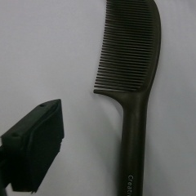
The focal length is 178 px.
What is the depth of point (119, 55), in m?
0.152
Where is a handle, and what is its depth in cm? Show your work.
Pixel: (134, 138)
Edge pixels: (121, 149), (144, 150)
Size in the image = √((144 − 121)² + (150 − 149)²) = 23 px
Real size ≈ 1.7 cm
Depth = focal length × real size ÷ size in the image = 178 × 1.7 ÷ 23 = 13.2 cm
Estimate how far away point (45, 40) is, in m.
0.154
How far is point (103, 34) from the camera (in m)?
0.160
